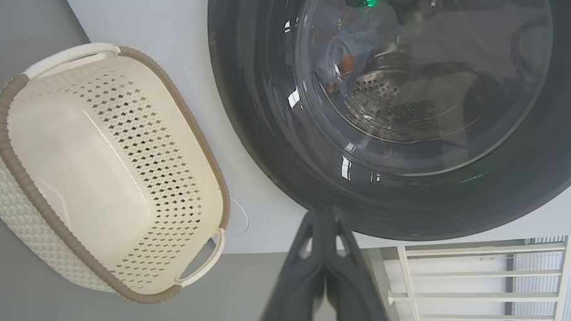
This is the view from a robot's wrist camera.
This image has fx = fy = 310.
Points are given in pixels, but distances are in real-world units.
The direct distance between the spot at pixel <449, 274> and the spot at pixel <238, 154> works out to 56.7 inches.
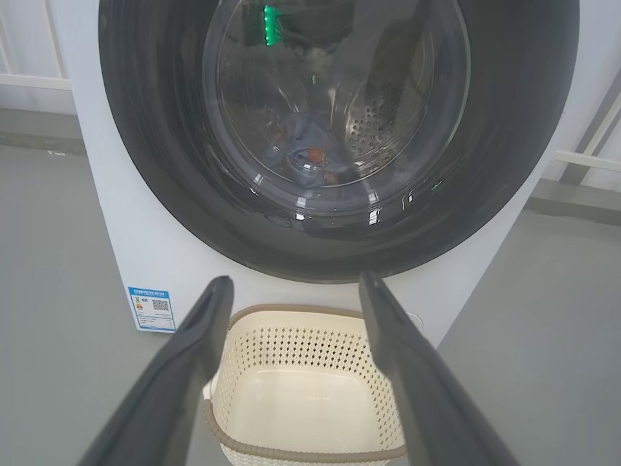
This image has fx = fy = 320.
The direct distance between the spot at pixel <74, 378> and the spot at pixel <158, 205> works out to 13.1 inches.
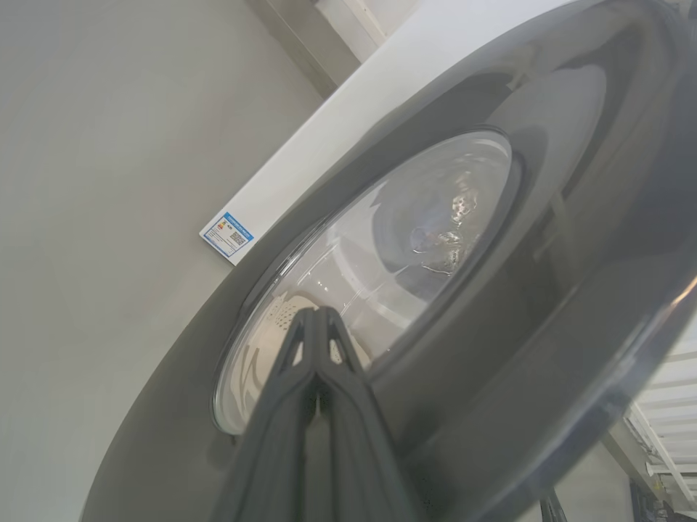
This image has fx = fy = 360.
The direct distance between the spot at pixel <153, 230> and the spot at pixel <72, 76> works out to 13.6 inches.
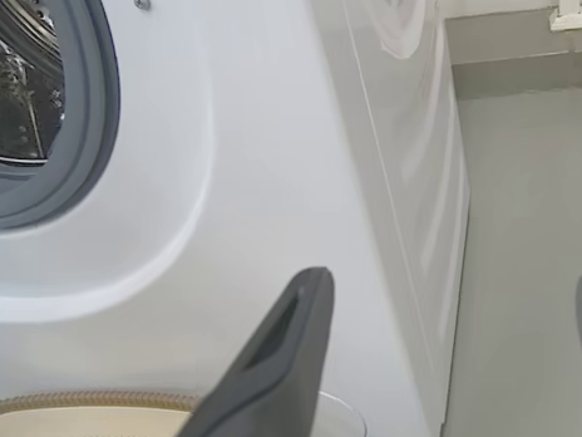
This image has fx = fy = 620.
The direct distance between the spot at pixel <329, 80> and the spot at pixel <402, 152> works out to 5.5 inches.
